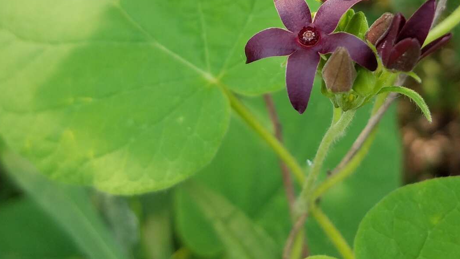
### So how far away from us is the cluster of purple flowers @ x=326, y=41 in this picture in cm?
14.9 cm

